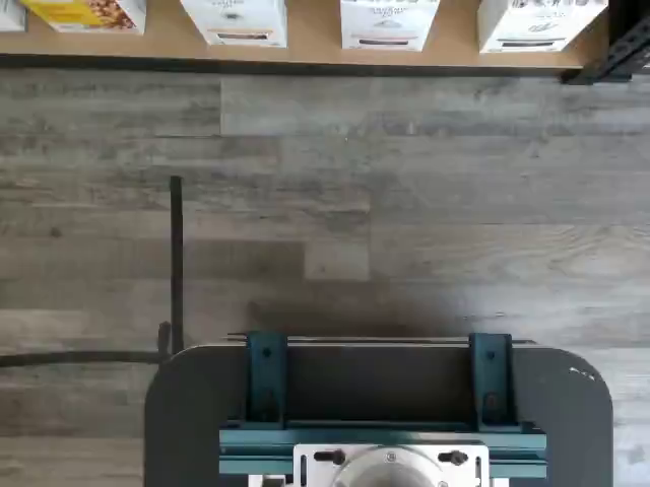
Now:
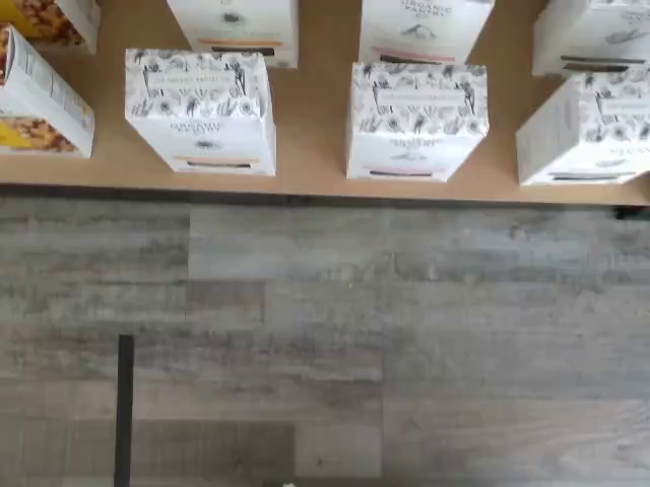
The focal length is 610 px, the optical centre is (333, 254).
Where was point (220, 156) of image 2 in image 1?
[244, 27]
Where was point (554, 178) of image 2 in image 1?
[503, 44]
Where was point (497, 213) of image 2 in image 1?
[465, 80]
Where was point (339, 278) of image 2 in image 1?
[338, 133]
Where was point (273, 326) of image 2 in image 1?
[287, 170]
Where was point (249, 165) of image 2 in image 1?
[266, 37]
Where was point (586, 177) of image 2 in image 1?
[527, 42]
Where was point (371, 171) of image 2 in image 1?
[360, 41]
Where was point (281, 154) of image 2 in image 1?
[291, 29]
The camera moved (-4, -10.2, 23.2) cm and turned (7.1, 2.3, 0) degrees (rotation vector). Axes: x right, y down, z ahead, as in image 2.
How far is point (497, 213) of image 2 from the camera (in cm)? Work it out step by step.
In image 1: (465, 80)
Lens distortion: small
Corrected for the turn = (465, 80) rotated by (-7.1, -2.3, 0) degrees = (436, 160)
Parallax in x = 436 - 497 = -61 px
Pixels from centre = 436 - 333 = 103 px
Depth = (focal length * move right - pixels from centre * move ahead) / parallax = (610 * (-4) - 103 * 23.2) / (-61) = (-2440 - 2389.6) / (-61) = -4829.6 / (-61) = 79.2 cm
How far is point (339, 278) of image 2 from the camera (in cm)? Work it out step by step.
In image 1: (338, 133)
Lens distortion: small
Corrected for the turn = (338, 133) rotated by (-7.1, -2.3, 0) degrees = (314, 210)
Parallax in y = 210 - 278 = -68 px
Pixels from centre = 210 - 254 = -44 px
Depth = (focal length * move down - pixels from centre * move ahead) / parallax = (610 * (-10.2) - (-44) * 23.2) / (-68) = (-6222 - (-1020.8)) / (-68) = -5201.2 / (-68) = 76.5 cm
